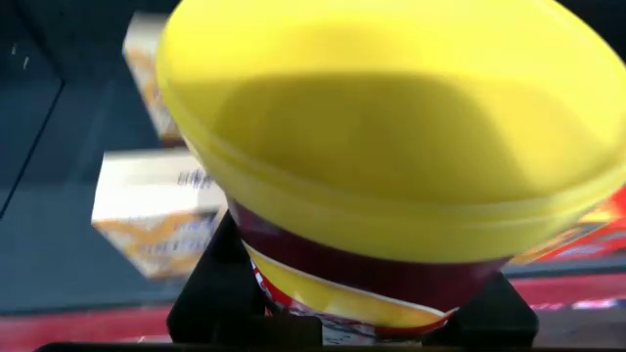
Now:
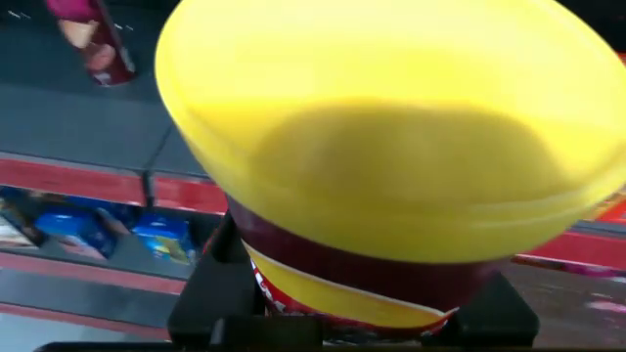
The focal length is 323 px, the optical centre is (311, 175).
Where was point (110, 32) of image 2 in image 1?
out of view
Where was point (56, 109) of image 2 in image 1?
out of view
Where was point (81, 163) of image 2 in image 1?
out of view
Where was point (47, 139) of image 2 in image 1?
out of view
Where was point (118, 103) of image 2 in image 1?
out of view
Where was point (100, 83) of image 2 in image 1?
out of view
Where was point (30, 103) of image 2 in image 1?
out of view
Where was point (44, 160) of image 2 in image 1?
out of view
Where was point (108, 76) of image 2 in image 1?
out of view
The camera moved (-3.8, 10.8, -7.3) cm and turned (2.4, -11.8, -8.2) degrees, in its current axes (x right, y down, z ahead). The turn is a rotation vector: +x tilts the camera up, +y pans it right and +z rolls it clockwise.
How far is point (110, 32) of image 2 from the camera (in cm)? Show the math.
Match in image 1: out of view, so can't triangulate
Depth by eye ~ 44.1 cm
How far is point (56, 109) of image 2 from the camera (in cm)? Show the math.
Match in image 1: out of view, so can't triangulate
Depth by eye ~ 42.6 cm
